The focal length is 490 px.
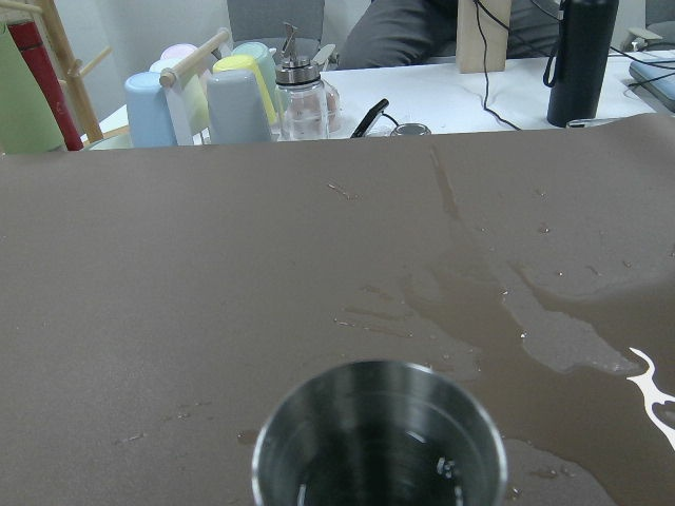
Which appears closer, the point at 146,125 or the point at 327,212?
the point at 327,212

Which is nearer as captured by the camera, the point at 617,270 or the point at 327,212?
the point at 617,270

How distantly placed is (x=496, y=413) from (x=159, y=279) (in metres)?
0.235

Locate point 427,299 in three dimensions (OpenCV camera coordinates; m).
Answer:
(0.055, 0.027, 0.302)

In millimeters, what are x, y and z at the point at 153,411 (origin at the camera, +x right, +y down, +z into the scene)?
(-94, 79, 249)

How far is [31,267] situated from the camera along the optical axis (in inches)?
14.48

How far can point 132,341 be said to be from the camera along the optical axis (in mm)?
293

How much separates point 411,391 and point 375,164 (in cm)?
37.6

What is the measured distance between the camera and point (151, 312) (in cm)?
31.4

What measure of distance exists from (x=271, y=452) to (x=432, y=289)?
8.79 inches

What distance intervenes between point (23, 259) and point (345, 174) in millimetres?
273

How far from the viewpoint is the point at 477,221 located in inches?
14.61

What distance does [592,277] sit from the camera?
0.307 m

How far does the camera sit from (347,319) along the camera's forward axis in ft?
0.963

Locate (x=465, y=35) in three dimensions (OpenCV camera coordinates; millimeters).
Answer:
(263, -455, 1010)

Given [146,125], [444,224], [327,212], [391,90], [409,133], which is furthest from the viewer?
[391,90]

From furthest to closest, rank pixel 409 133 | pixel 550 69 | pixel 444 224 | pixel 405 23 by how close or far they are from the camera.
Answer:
pixel 405 23 > pixel 550 69 > pixel 409 133 > pixel 444 224

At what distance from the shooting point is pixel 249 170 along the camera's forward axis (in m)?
0.479

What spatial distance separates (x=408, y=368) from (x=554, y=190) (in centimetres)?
34.1

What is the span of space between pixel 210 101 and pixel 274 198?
0.209m

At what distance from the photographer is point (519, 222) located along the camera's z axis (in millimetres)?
365

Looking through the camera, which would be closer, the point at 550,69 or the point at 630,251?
the point at 630,251

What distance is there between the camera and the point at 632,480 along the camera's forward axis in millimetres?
200
